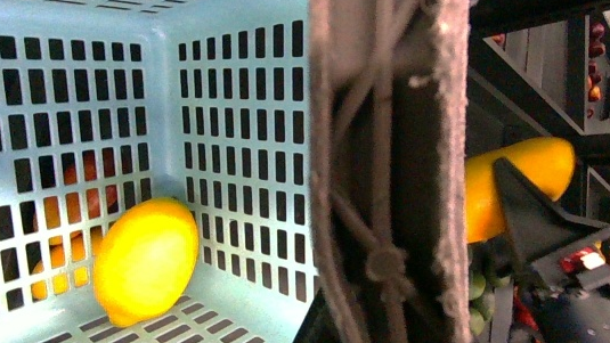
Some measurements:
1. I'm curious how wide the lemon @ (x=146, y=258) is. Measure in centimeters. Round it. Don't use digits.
Eight centimetres
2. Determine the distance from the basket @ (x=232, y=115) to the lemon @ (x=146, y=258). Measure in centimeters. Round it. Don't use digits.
Eleven centimetres
